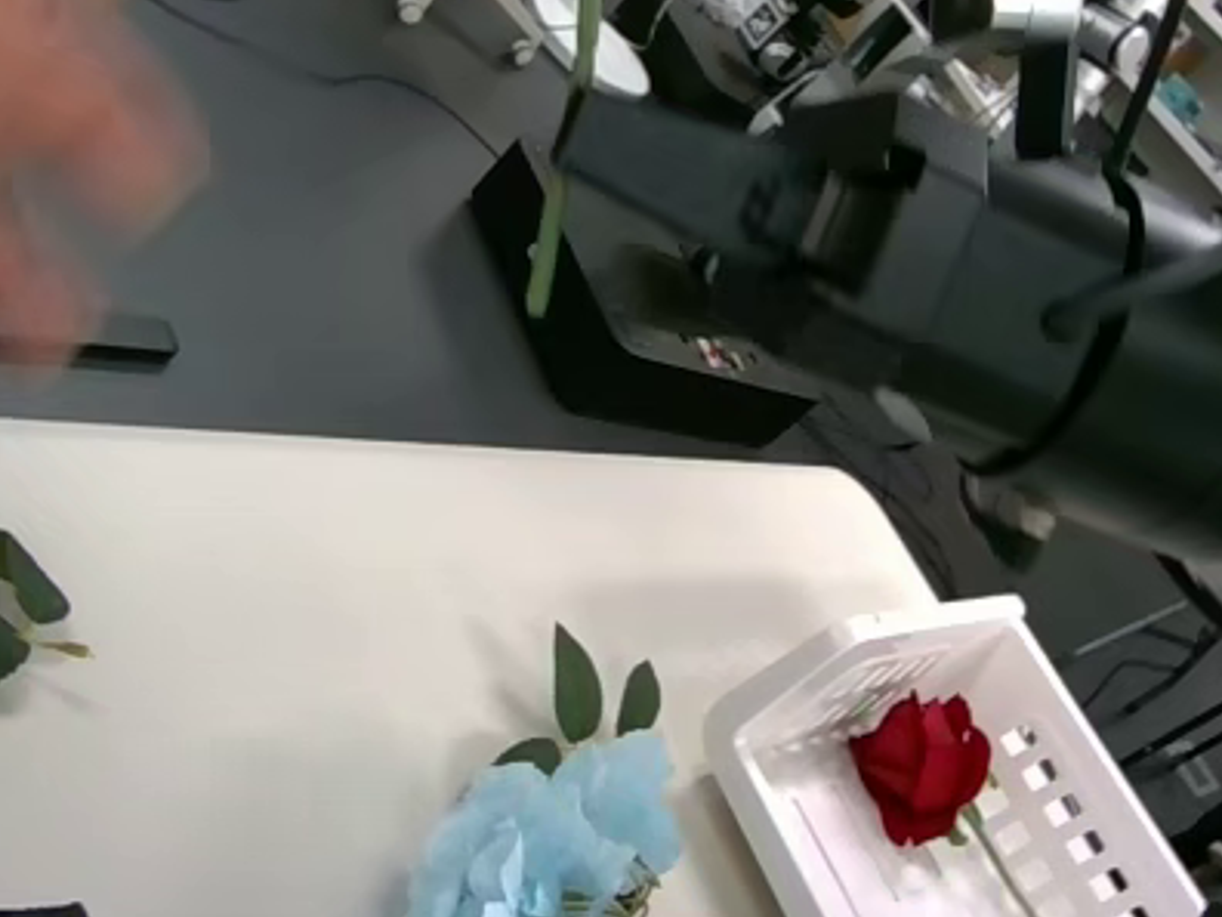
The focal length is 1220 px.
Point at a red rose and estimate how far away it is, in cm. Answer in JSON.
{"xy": [918, 770], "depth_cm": 72.6}
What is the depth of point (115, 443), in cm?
54.4
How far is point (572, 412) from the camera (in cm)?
236.7
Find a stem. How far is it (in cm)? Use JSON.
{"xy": [970, 819], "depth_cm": 79.9}
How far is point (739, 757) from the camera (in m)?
0.642
